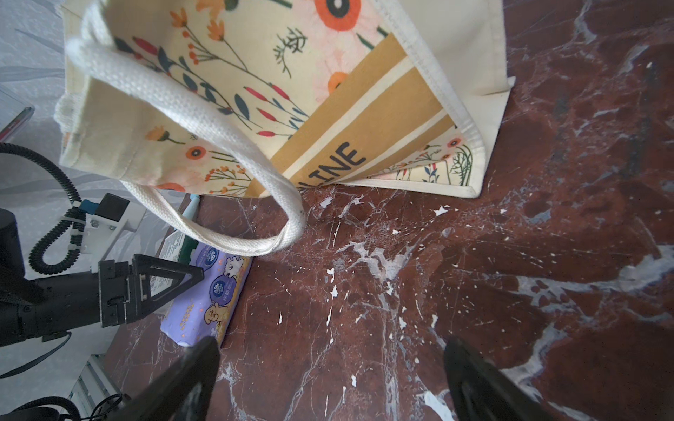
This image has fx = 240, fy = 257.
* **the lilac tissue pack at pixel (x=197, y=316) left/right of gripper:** left
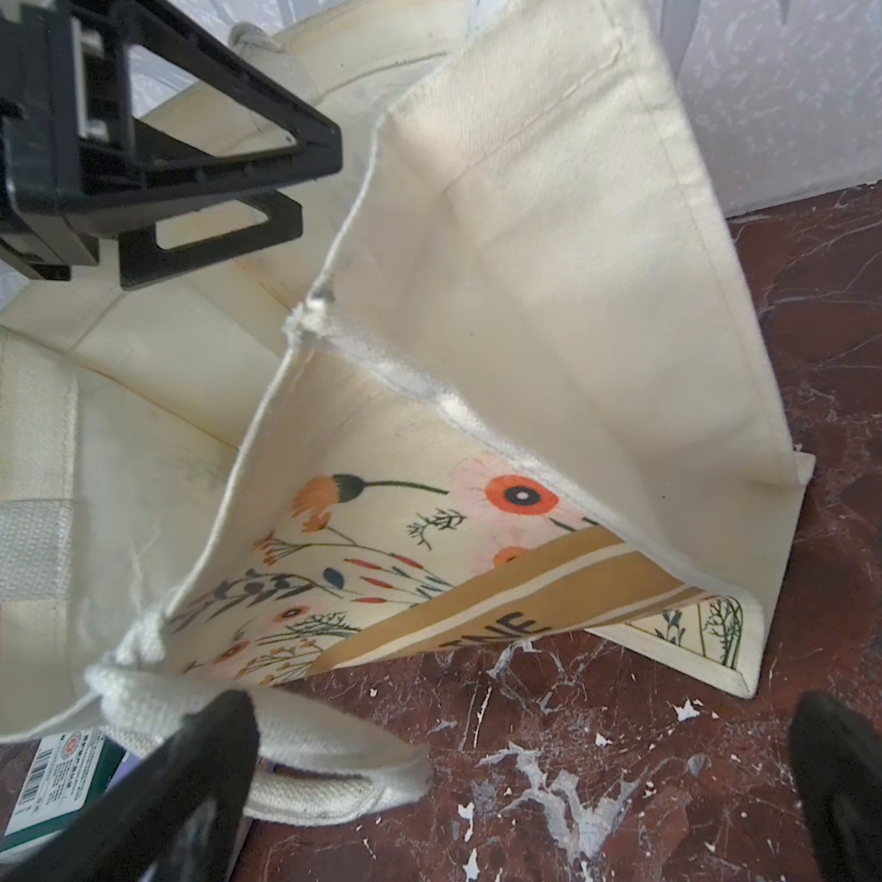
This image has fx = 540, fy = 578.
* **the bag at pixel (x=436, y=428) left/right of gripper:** left
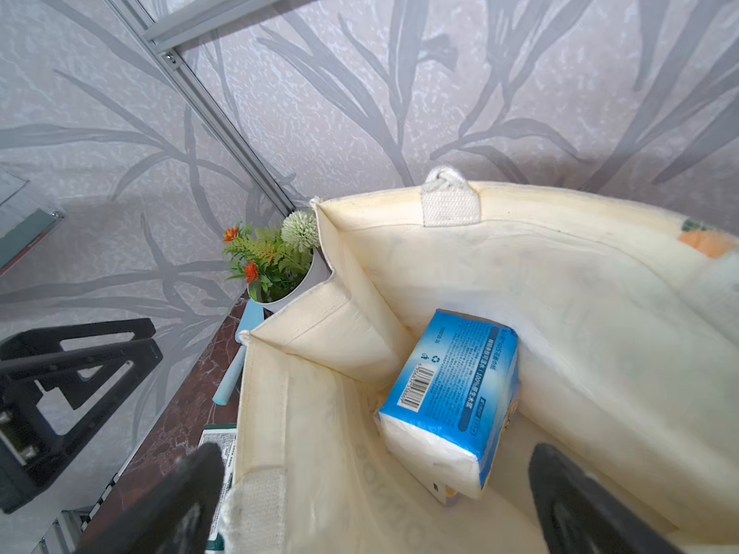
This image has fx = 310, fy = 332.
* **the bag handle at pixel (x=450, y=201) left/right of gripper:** right
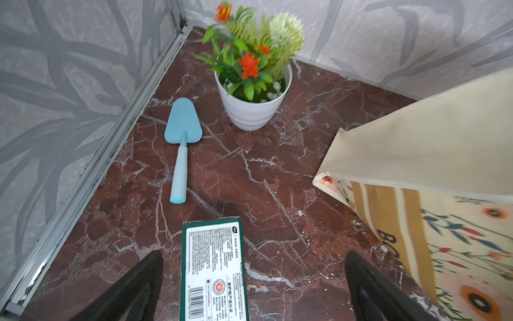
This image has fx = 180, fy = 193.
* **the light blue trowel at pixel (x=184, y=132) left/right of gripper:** left
